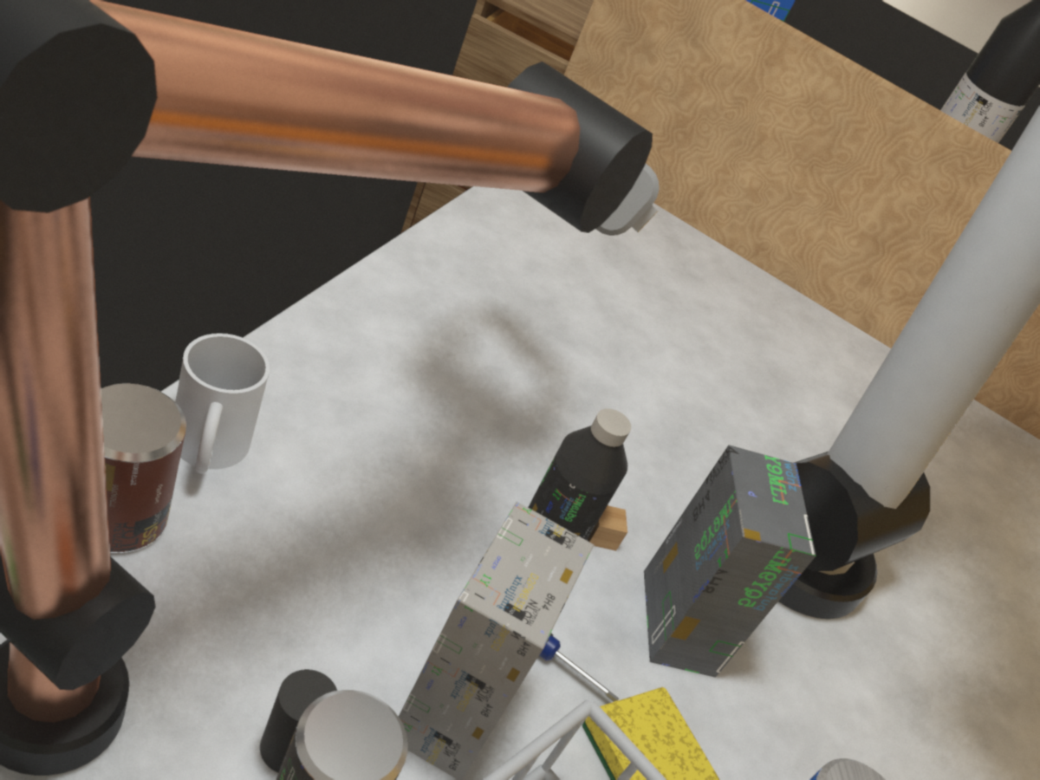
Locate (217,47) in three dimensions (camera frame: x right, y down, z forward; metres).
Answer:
(-0.113, -0.128, 0.415)

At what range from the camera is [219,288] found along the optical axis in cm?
201.0

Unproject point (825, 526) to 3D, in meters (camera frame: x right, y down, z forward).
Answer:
(0.263, 0.117, 0.957)

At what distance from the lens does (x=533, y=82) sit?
0.628 meters

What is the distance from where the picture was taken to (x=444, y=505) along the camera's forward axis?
96.1cm

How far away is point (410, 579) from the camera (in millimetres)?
892

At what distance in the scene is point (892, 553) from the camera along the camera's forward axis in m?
1.115

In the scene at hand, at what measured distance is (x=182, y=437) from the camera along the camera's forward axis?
0.779 metres

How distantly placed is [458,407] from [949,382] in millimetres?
436

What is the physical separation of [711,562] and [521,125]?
410mm

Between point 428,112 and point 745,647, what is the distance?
617mm

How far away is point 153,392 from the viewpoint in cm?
79.5

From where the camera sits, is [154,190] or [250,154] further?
[154,190]

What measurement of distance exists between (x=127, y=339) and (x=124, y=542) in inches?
43.91

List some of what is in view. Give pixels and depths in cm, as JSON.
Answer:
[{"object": "box", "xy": [726, 562], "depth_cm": 82.5}, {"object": "can", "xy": [139, 462], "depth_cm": 75.3}]

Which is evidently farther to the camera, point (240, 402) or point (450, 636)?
point (240, 402)

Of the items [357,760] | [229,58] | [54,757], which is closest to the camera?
[229,58]

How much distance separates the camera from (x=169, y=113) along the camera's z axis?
0.399 meters
